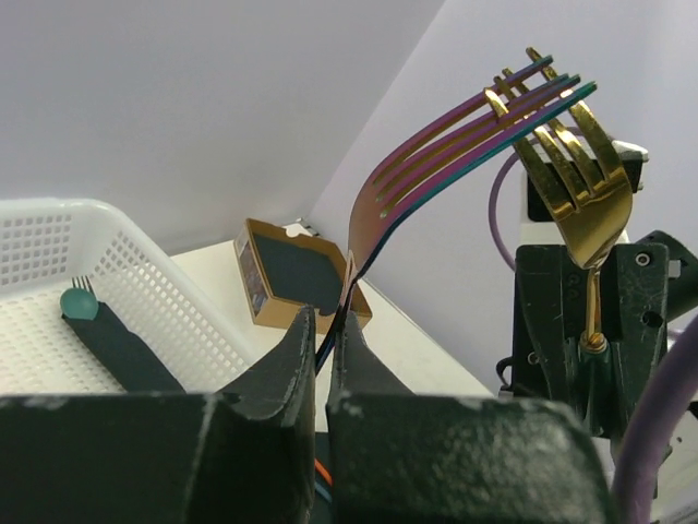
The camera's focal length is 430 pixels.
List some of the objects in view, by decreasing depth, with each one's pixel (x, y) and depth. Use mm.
cardboard box: [281, 273]; 756 mm
white plastic basket: [45, 243]; 480 mm

